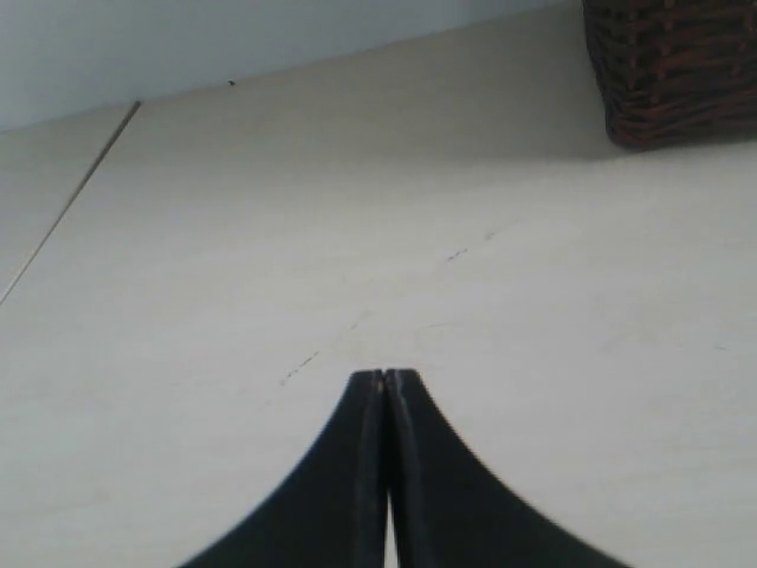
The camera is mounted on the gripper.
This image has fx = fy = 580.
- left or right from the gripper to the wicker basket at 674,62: Right
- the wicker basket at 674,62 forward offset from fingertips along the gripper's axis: 268 millimeters
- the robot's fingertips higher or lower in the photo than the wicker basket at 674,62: Lower
